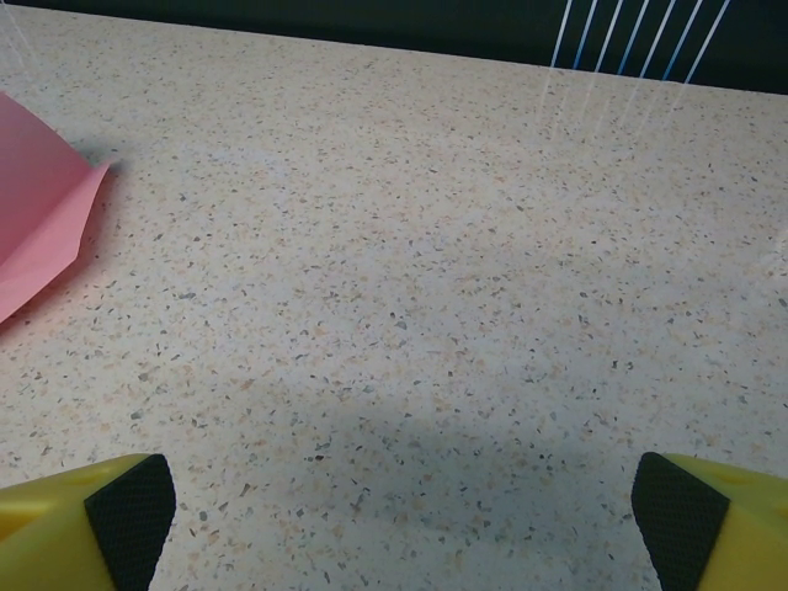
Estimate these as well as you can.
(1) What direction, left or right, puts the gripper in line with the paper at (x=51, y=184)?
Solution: I'm going with left.
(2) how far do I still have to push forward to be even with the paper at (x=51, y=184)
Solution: The paper at (x=51, y=184) is 18.1 cm ahead.
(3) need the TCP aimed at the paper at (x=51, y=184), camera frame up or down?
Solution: Up.
